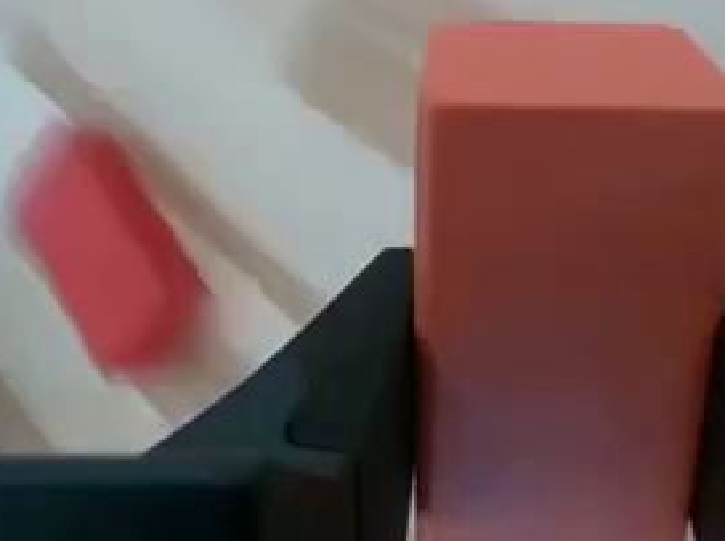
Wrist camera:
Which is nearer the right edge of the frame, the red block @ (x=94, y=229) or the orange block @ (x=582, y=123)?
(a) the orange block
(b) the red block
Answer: (a)
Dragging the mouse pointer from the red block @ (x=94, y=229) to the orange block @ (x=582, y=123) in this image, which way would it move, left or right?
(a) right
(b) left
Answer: (a)
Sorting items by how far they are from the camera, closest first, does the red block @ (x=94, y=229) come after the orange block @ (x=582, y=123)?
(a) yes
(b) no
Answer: (a)
